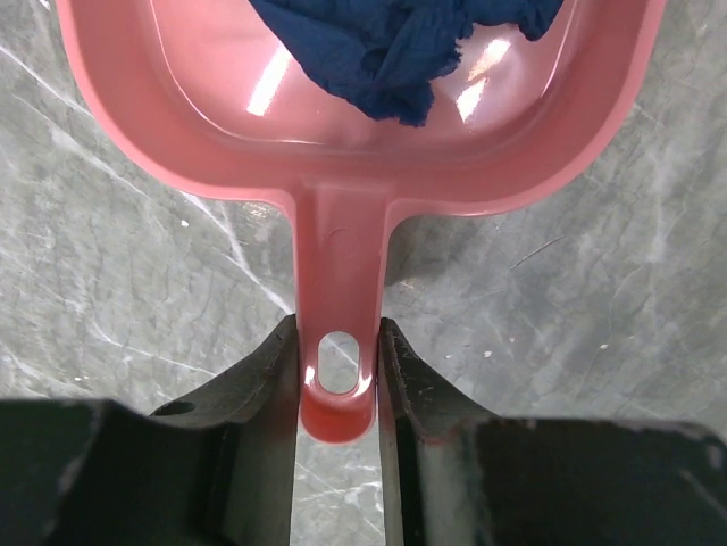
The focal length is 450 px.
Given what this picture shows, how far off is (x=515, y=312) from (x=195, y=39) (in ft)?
0.466

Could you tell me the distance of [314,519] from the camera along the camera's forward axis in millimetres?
237

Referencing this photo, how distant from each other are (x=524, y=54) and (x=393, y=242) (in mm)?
71

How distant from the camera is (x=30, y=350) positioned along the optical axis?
19.6cm

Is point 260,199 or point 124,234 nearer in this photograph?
point 260,199

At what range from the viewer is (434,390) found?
8.7 cm

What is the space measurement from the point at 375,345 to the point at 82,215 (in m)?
0.119

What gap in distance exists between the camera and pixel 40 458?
3.1 cm

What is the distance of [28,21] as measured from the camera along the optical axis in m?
0.133

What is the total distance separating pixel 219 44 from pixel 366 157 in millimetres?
56

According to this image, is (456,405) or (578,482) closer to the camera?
(578,482)

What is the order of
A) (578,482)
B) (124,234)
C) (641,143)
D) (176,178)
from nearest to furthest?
(578,482), (176,178), (641,143), (124,234)

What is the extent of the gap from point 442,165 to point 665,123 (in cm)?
6.8

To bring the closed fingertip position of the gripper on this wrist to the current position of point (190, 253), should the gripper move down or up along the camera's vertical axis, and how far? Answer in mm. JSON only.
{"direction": "up", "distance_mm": 26}

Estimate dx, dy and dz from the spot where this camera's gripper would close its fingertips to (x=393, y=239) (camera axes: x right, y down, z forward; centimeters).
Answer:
(1.7, -3.1, 0.8)

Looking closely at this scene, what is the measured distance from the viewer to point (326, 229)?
0.420 ft

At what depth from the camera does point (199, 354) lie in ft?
0.620

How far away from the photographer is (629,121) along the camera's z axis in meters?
0.134

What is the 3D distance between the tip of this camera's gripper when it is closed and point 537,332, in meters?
0.077

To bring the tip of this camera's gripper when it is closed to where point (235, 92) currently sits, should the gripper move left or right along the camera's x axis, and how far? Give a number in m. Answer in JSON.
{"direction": "left", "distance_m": 0.034}

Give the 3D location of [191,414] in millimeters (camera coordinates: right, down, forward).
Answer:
(-27, 22, 70)

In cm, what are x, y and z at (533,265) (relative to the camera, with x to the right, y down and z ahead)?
(6.1, -0.4, 15.8)

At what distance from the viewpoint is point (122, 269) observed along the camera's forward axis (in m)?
0.172

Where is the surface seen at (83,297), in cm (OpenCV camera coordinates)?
(-11.4, 0.9, 18.0)

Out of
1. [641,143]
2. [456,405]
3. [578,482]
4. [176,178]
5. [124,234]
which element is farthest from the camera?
[124,234]

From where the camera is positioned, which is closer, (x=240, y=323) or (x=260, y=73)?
(x=260, y=73)

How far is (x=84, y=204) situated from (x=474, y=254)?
14.2 cm
